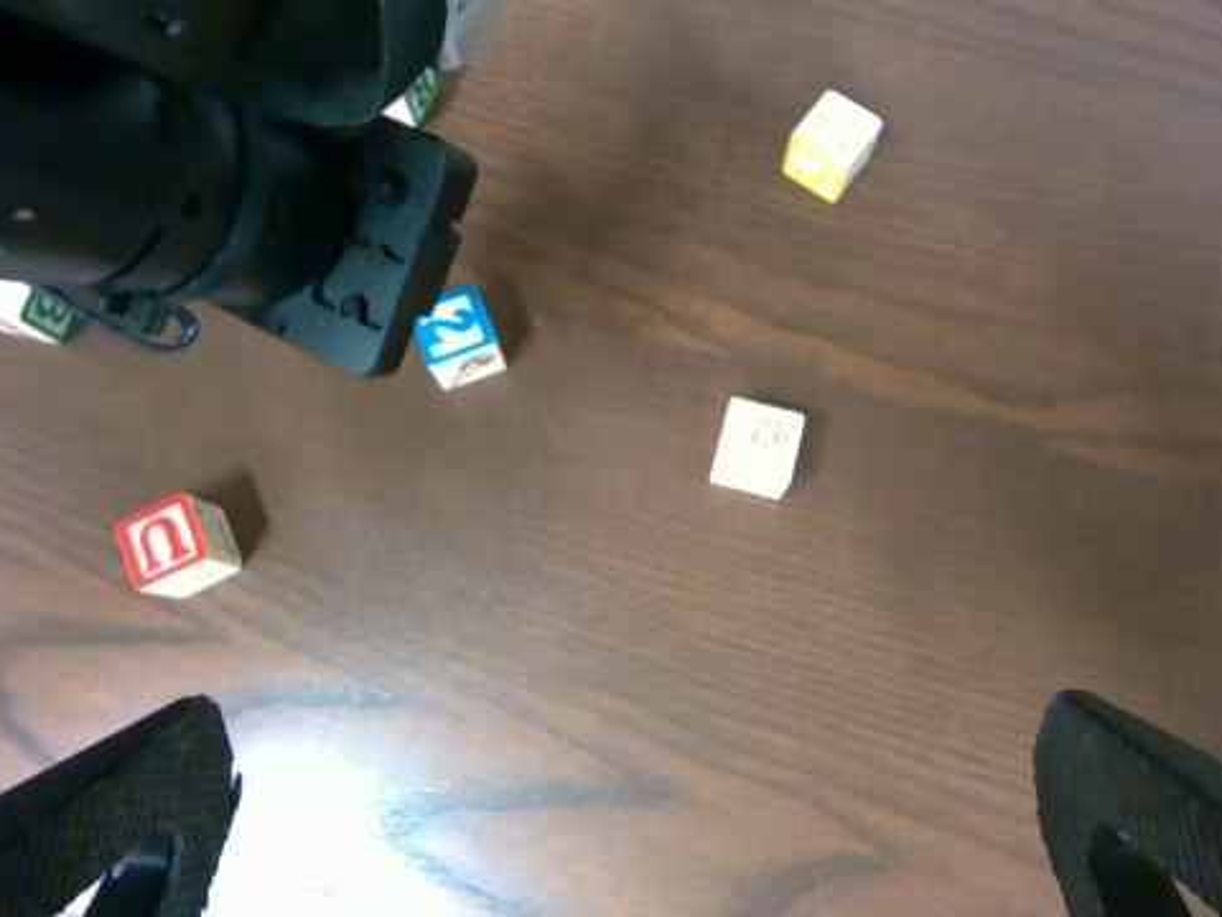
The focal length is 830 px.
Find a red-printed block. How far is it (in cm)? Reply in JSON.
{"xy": [179, 546], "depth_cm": 32.0}
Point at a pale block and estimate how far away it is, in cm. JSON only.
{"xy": [762, 434], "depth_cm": 32.5}
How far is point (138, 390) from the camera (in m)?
0.372
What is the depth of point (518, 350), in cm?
37.1
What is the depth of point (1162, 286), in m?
0.369
